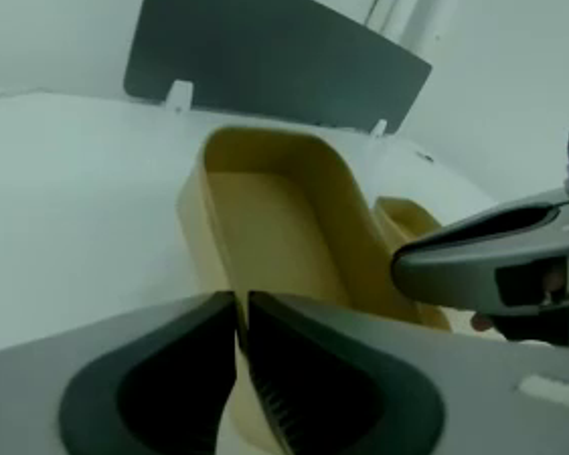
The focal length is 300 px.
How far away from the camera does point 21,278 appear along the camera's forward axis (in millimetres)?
178

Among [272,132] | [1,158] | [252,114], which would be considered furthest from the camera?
[252,114]

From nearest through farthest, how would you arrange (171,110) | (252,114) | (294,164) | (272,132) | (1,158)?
(272,132) < (294,164) < (1,158) < (171,110) < (252,114)

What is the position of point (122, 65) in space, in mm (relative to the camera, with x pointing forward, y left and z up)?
(433, 284, 275)

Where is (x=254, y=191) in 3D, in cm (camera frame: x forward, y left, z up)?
(19.1, 1.9, 2.2)

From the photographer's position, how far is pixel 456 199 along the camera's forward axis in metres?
0.739

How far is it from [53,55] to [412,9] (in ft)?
2.624

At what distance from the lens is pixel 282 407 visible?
0.103m

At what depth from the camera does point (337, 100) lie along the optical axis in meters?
0.652

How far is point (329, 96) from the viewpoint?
0.628m

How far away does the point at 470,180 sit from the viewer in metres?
0.923

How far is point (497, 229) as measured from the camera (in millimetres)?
169

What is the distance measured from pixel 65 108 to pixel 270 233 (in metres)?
0.358

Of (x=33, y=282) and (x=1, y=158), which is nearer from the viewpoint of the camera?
(x=33, y=282)

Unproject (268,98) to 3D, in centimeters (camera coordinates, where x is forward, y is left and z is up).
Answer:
(54.3, 2.7, 24.4)

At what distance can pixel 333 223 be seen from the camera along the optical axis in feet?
0.672

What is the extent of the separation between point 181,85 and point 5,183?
299 millimetres

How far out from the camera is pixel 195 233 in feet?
0.464

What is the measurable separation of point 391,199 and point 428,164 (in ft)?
1.715

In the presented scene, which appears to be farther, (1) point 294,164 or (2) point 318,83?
(2) point 318,83

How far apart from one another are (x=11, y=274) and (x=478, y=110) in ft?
3.664

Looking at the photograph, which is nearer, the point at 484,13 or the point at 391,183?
the point at 391,183

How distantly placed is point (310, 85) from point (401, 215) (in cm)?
31.6
